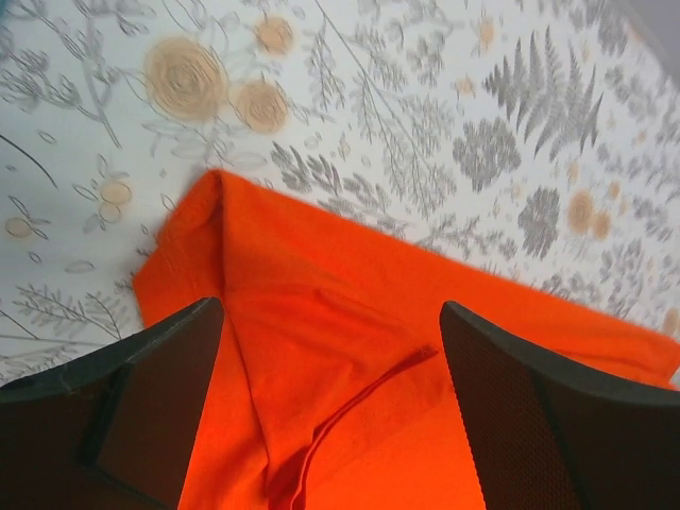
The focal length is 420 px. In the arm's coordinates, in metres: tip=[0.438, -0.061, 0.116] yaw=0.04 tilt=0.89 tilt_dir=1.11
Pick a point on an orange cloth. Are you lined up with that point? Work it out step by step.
Orange cloth: pixel (332, 411)
Where the gripper would land if lowered straight down: (243, 273)
Error right in the image: about 0.057 m
Error up in the image: about -0.094 m
Image right, in the arm's axes = (cos(yaw), sin(yaw)) = (cos(0.04), sin(0.04)) = (0.999, 0.040)
Image up, in the arm's axes = (-sin(yaw), cos(yaw)) = (-0.040, 0.999)
Move = error right * image right + error up * image up = 0.057 * (0.999, 0.040) + (-0.094) * (-0.040, 0.999) = (0.061, -0.092) m
New position = tip + move = (0.438, -0.061) + (0.061, -0.092) = (0.499, -0.153) m
Length of the move = sqrt(0.061^2 + (-0.092)^2) = 0.110 m
Lined up (within 0.02 m)? 0.110 >= 0.02, so no
